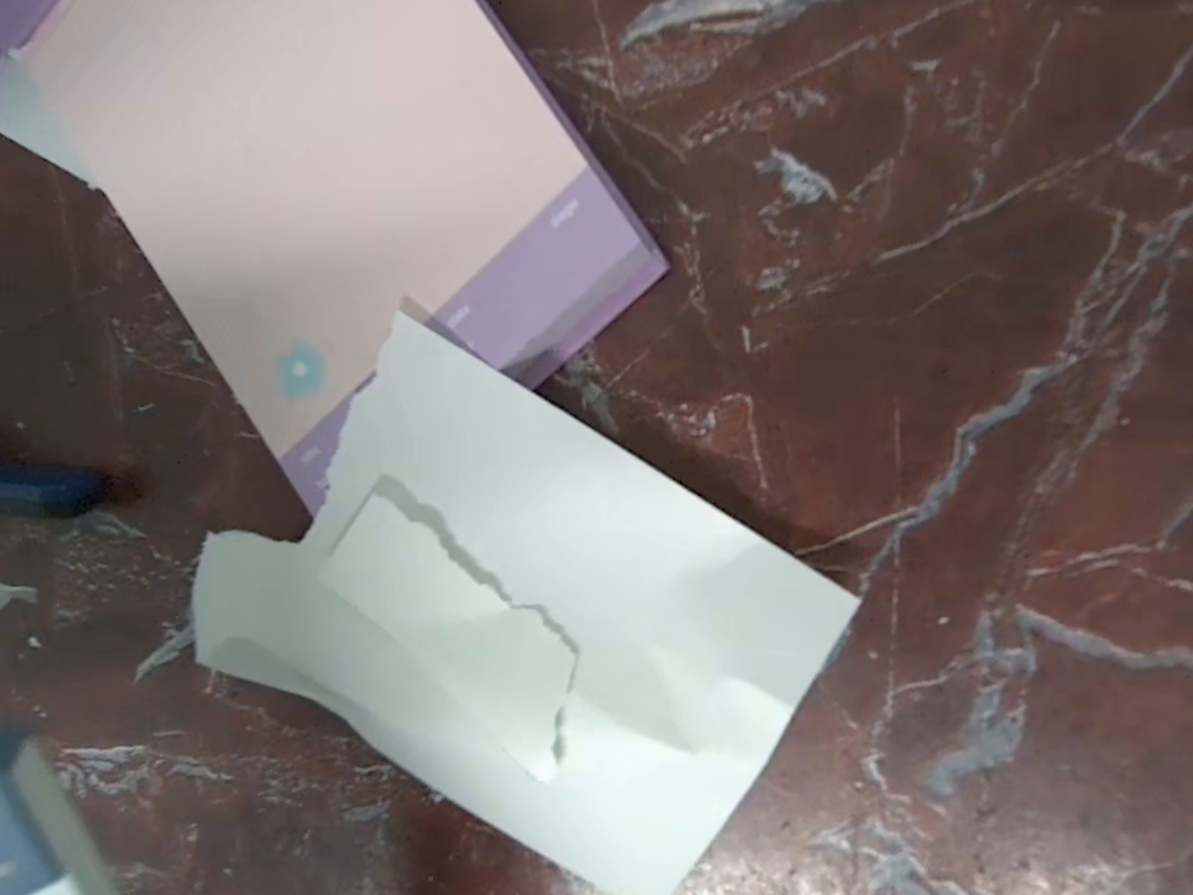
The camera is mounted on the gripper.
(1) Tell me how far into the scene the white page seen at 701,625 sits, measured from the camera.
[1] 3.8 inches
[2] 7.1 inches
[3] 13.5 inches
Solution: [2]
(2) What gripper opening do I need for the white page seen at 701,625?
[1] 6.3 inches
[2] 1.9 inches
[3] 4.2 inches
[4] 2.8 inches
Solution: [3]
